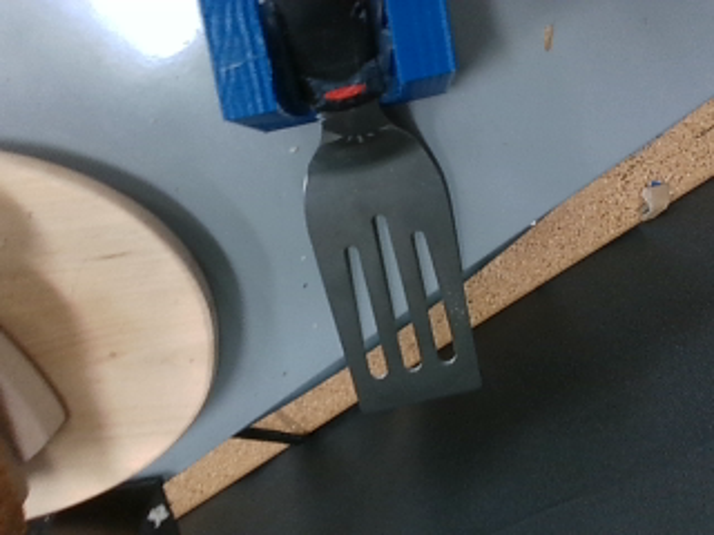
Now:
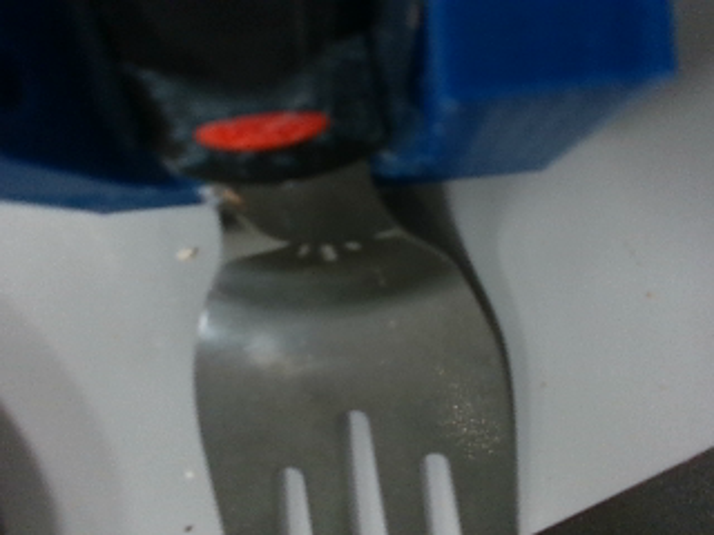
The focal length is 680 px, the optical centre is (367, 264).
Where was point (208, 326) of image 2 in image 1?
[309, 181]
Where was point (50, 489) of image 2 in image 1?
[237, 273]
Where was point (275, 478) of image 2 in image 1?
[345, 252]
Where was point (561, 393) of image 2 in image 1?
[472, 195]
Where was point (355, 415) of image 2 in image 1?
[379, 217]
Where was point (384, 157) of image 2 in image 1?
[383, 95]
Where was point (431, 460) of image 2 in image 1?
[417, 234]
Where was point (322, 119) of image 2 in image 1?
[363, 86]
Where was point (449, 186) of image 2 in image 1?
[409, 104]
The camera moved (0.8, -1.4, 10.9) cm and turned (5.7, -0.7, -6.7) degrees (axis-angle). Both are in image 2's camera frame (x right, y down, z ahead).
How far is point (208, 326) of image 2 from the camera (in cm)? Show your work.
Same point in image 1: (309, 181)
Lens distortion: small
Corrected for the turn = (309, 181) rotated by (-5.7, 0.7, 6.7) degrees = (324, 243)
Shift in x = 324 − 208 = 116 px
Pixels from centre = 324 − 367 = -43 px
Depth = (focal length × move right − pixels from centre × move ahead) ÷ shift = (680 × 0.8 − (-43) × 10.9) ÷ 116 = (544 − (-468.7)) ÷ 116 = 1012.7 ÷ 116 = 8.7 cm
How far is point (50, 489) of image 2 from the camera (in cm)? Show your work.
Same point in image 1: (237, 273)
Lens distortion: small
Corrected for the turn = (237, 273) rotated by (-5.7, 0.7, 6.7) degrees = (241, 326)
Shift in x = 241 − 50 = 191 px
Pixels from centre = 241 − 367 = -126 px
Depth = (focal length × move right − pixels from centre × move ahead) ÷ shift = (680 × 0.8 − (-126) × 10.9) ÷ 191 = (544 − (-1373.4)) ÷ 191 = 1917.4 ÷ 191 = 10.0 cm
